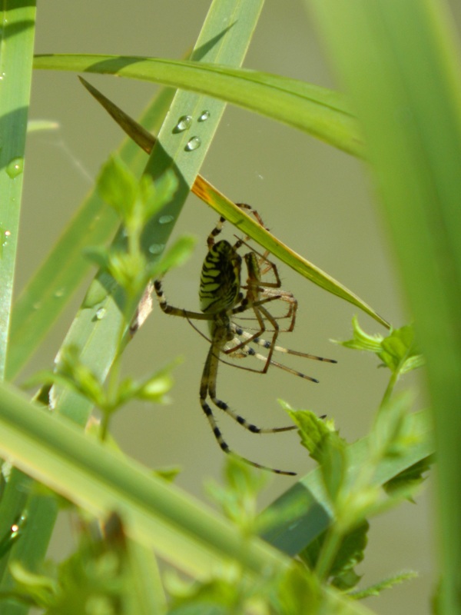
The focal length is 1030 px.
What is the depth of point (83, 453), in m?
0.15
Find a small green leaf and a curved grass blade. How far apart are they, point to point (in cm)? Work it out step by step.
Small green leaf: at (388, 347), depth ≈ 19.1 cm
Curved grass blade: at (234, 91), depth ≈ 19.6 cm
Offset across the image ≈ 5.6 cm
Depth offset = 19.6 - 19.1 = 0.5 cm
Straight-line distance = √(offset across the image² + depth offset²) = √(5.6² + 0.5²) = 5.6 cm
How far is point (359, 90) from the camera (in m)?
0.15
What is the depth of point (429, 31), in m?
0.15
